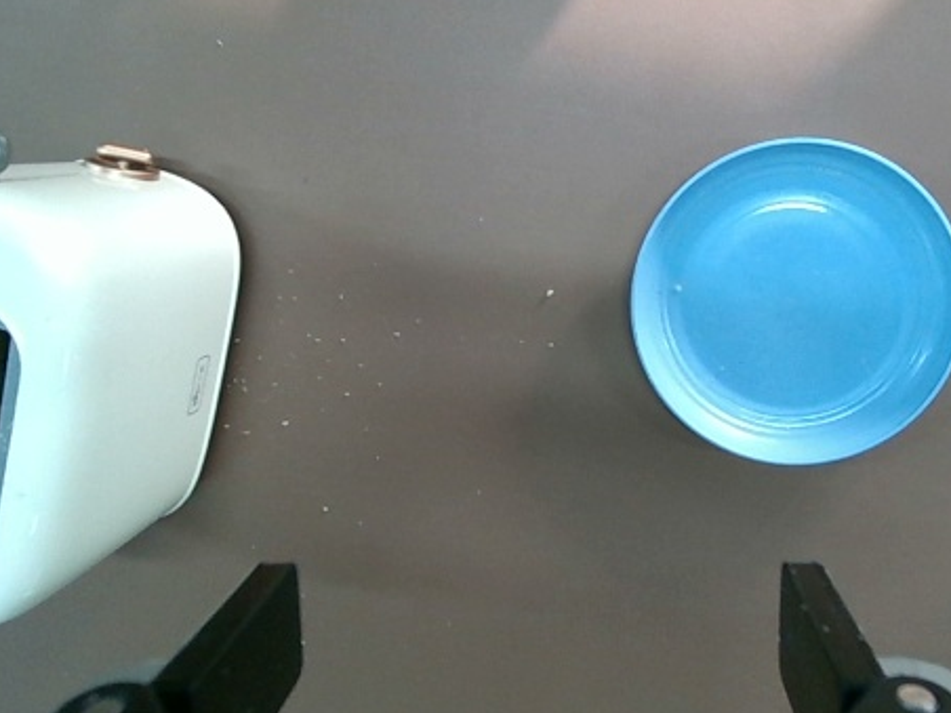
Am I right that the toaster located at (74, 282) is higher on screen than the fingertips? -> yes
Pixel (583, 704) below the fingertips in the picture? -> yes
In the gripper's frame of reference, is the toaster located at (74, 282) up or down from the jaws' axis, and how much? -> up 38 millimeters
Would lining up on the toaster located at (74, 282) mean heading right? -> no
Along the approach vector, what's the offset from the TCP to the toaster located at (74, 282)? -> 212 millimeters
